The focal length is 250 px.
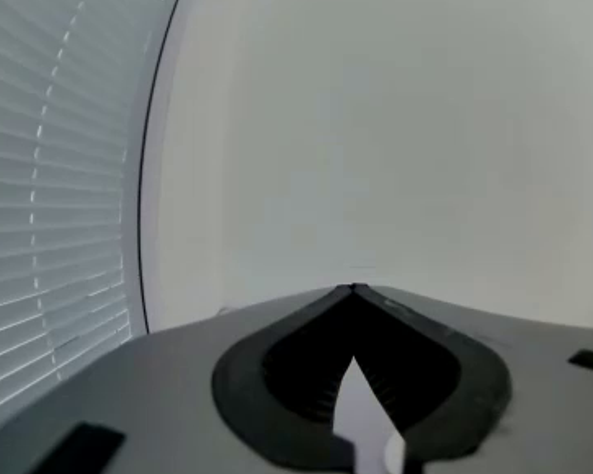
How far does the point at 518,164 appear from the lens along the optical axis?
0.53 meters

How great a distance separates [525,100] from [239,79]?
2.915 ft

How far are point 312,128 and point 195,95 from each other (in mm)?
288

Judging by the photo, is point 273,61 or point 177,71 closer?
point 177,71

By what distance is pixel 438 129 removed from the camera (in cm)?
54.3

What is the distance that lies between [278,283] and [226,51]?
61.8 centimetres

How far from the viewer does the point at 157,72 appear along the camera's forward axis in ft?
1.06

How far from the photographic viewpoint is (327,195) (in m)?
0.60

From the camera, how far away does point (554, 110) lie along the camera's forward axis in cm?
47.1

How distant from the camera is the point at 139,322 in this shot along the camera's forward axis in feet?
1.22

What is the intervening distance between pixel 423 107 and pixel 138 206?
26.59 inches

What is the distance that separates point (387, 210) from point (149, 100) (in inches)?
21.97

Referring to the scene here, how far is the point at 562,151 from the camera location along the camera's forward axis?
49.7 cm

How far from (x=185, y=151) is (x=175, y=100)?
9.5 cm

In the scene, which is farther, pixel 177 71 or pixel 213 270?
pixel 213 270

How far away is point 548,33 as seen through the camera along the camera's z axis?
39.9 cm

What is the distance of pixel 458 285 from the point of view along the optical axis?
2.013 feet

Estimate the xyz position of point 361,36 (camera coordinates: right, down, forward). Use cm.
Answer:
(16.4, -54.6, 51.4)

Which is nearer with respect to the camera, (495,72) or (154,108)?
(154,108)

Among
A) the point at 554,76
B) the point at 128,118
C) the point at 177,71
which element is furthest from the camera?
the point at 554,76

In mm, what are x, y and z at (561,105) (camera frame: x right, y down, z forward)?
(903, -396, 461)

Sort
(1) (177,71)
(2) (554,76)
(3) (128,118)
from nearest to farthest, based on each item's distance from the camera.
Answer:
(3) (128,118) → (1) (177,71) → (2) (554,76)

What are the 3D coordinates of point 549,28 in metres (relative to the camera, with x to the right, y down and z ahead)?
(0.935, -0.725, 0.391)
